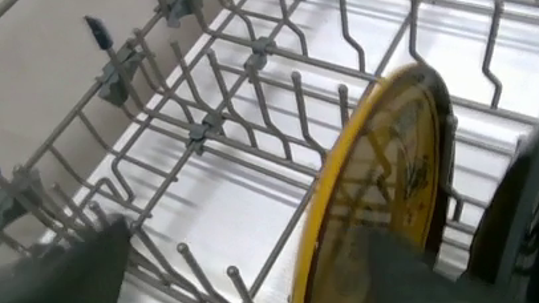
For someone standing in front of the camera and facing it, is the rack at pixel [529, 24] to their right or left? Left
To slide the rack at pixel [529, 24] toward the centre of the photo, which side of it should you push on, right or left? Right
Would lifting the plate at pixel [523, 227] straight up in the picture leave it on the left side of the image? No
